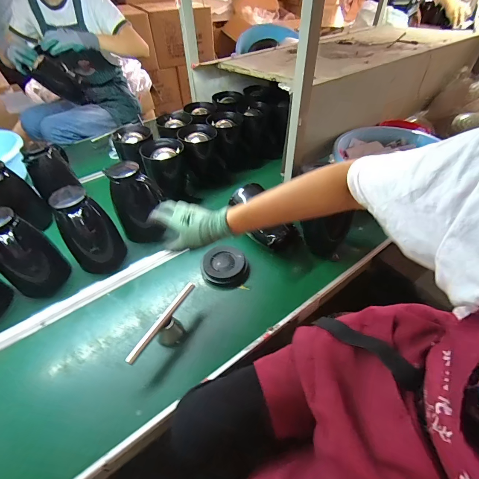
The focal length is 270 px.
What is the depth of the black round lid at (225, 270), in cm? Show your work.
Opposite edges: (200, 267), (250, 267)
True size across the view ≈ 13.0 cm
Apparent size = 250 − 200 = 50 px
Depth = focal length × true size ÷ apparent size = 270 × 13.0 ÷ 50 = 70.2 cm
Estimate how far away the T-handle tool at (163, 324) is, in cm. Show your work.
Opposite edges: (194, 285), (129, 365)
True size across the view ≈ 22.5 cm
Apparent size = √((194 − 129)² + (365 − 285)²) = 103 px
Depth = focal length × true size ÷ apparent size = 270 × 22.5 ÷ 103 = 59.0 cm
